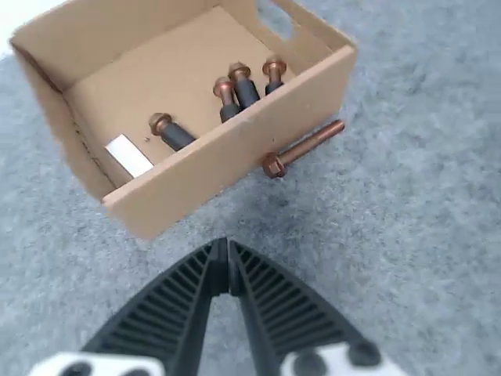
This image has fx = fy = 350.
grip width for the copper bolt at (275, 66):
2 cm
